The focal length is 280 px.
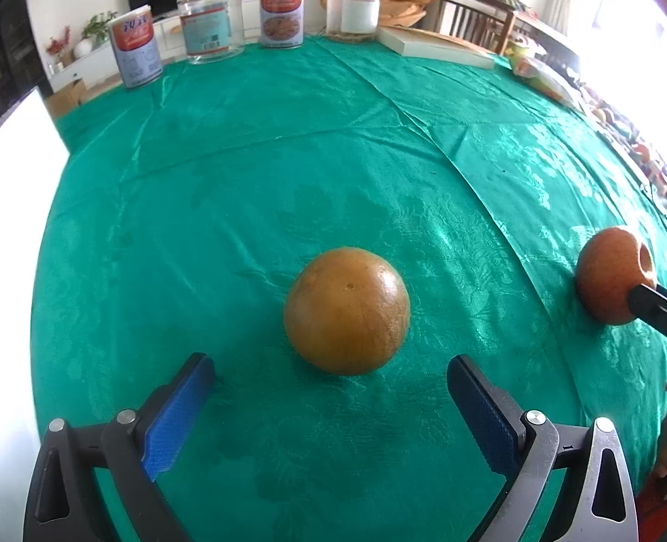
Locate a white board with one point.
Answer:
(0, 199)

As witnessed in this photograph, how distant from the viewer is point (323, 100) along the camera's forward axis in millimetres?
228

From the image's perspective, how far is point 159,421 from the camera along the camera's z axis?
0.208ft

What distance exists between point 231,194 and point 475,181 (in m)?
0.169

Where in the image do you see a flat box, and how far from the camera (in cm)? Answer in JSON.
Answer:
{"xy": [434, 47], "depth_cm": 32.1}

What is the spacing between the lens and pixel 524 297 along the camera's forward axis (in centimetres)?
14.0

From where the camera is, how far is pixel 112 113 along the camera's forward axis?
0.228 metres

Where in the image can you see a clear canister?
(353, 11)

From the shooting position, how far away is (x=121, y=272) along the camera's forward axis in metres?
0.132

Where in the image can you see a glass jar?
(209,27)

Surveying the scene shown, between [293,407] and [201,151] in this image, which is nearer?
[293,407]

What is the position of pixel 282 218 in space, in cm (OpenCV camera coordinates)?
(-2.8, -2.9, 15.5)

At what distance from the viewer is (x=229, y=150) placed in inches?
7.28

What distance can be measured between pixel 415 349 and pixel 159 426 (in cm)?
10.7

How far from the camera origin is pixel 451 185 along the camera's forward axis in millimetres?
180

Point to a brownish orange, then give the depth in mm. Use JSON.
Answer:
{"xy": [346, 310], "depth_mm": 87}

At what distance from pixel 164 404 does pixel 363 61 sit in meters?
0.394

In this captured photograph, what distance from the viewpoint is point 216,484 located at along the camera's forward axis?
0.287ft

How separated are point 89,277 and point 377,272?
0.168m

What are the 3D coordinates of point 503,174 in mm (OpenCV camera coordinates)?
(140, -80, 195)

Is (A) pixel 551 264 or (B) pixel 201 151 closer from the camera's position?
(A) pixel 551 264

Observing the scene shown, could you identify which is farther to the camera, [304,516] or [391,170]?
[391,170]
